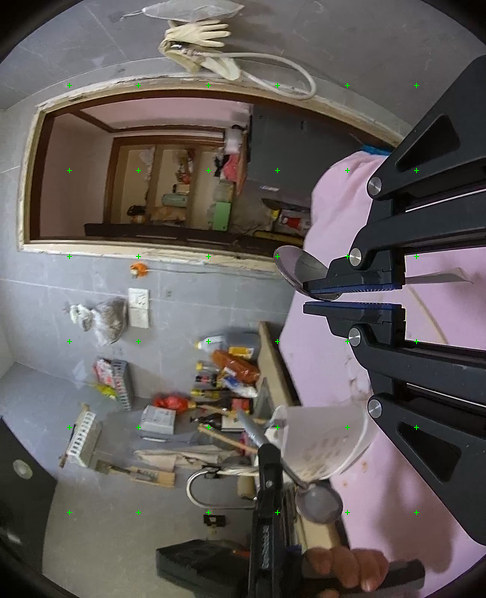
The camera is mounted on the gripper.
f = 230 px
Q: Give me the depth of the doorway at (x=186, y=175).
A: Roughly 1.805 m.
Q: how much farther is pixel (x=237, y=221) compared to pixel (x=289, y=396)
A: I'd say 1.494 m.
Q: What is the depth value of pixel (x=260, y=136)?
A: 0.968 m or so.
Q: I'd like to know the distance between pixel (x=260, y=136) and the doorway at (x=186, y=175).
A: Approximately 1.082 m.
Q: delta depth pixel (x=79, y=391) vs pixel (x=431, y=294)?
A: It's 0.760 m farther away.
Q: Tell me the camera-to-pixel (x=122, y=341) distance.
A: About 0.922 m from the camera.
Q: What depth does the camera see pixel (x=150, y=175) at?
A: The camera is 1.714 m from pixel (x=150, y=175).
